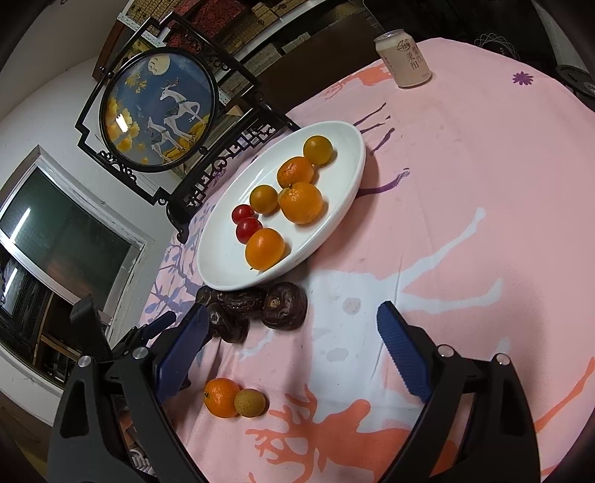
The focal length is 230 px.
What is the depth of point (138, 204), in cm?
120.2
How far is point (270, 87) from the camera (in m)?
0.954
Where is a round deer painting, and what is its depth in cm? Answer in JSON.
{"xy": [158, 106], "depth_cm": 37.9}
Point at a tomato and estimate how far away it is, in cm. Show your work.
Location: (246, 227)
Opposite edges: (237, 238), (256, 219)
Span in the image = sqrt((256 - 237)^2 + (238 - 219)^2) = 27 px
Physical span: about 3.1 cm
Distance = focal length * physical span / span in the image = 230 * 3.1 / 27 = 26.4 cm
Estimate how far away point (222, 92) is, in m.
1.025
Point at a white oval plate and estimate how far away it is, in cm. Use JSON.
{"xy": [224, 269], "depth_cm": 27.1}
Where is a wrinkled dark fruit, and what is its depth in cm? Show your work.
Location: (286, 302)
Opposite edges: (281, 329), (290, 282)
Span in the image = sqrt((290 - 281)^2 + (329 - 282)^2) = 48 px
Physical span: about 3.9 cm
Distance = focal length * physical span / span in the image = 230 * 3.9 / 48 = 18.7 cm
